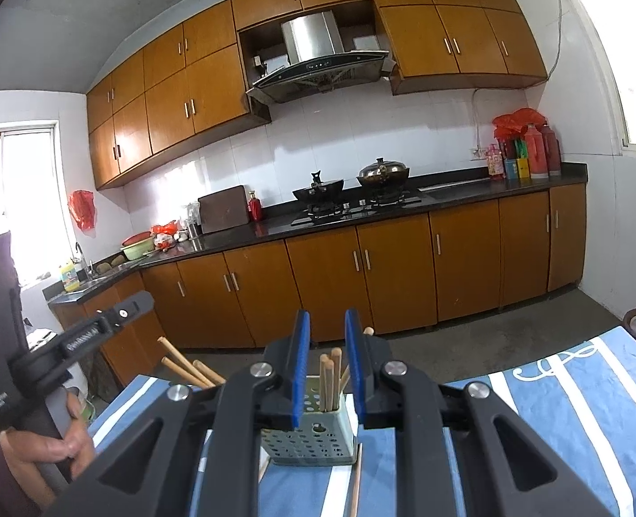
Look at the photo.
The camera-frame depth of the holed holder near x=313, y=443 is 0.3 m.
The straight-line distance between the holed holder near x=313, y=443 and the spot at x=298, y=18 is 2.0 m.
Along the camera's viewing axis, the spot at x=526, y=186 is 1.2 m out.
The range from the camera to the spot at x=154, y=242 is 2.0 m.
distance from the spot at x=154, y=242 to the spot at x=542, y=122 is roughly 3.1 m
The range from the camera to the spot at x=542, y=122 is 1.2 m.
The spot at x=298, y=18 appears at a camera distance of 1.2 m.
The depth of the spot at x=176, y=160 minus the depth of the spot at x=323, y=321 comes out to 0.4 m.
